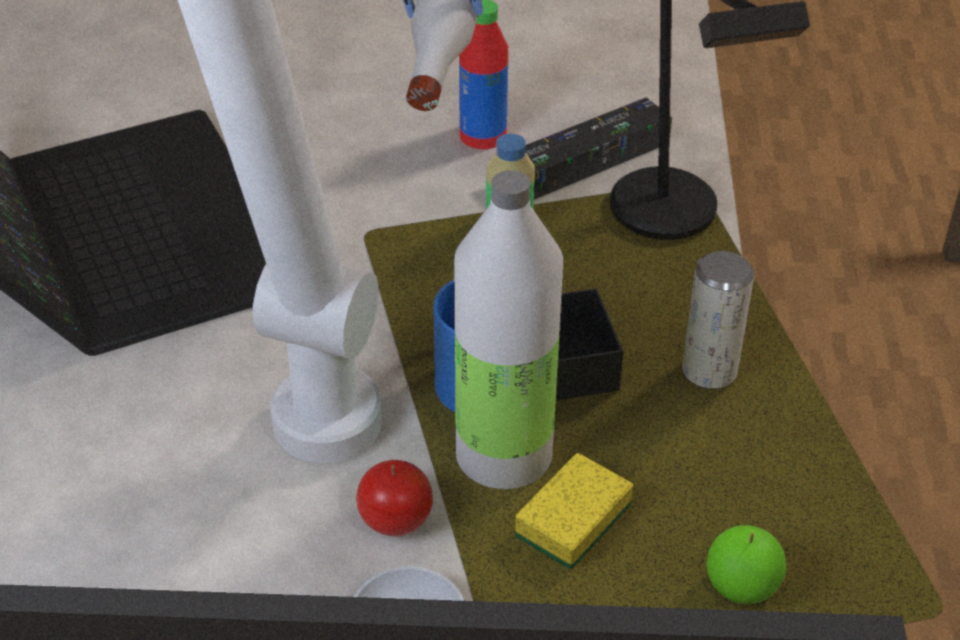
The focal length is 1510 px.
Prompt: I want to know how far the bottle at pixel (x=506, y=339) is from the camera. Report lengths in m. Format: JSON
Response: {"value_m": 1.23}

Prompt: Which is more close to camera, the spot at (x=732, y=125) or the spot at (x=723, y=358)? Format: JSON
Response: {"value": "spot at (x=723, y=358)"}

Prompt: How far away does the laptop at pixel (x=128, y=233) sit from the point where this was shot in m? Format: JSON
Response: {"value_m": 1.59}

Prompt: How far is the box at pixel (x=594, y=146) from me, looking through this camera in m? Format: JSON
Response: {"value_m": 1.67}

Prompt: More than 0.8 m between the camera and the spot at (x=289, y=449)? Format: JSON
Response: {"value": true}

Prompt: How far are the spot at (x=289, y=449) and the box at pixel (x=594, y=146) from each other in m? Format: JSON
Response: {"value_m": 0.52}

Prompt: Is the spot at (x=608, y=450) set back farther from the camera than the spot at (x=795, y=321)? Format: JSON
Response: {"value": false}

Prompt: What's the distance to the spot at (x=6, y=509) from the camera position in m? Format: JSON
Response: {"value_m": 1.33}

